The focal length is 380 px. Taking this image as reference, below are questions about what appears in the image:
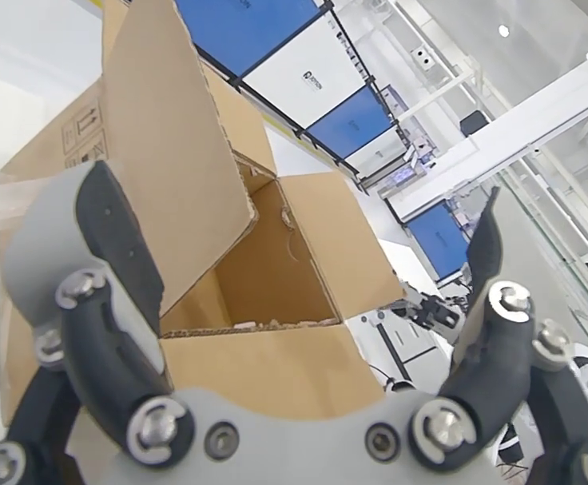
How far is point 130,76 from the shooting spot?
257 mm

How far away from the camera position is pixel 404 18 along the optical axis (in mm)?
6219

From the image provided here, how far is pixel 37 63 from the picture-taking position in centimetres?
140.6

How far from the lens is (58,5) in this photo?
1.656 m

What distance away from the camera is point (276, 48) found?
2.971 metres

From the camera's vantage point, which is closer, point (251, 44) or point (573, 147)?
point (251, 44)

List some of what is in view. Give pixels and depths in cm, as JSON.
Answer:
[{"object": "box", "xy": [277, 261], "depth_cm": 54.9}]

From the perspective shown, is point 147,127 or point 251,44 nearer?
point 147,127

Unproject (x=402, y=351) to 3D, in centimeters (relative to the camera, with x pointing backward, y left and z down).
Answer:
(-313.0, -84.3, 84.1)

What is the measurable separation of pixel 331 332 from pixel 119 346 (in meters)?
0.379

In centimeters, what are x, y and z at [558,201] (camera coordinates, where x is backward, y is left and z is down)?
(-642.1, -457.5, -67.5)

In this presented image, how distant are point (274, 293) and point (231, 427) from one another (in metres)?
0.481

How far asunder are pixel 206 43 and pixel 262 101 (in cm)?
90.9

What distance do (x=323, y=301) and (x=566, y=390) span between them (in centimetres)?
43.3

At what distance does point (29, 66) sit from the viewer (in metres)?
1.366

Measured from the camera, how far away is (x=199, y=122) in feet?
0.632

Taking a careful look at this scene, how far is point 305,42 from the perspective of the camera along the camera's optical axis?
9.911 feet

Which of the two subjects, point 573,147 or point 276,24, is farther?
point 573,147
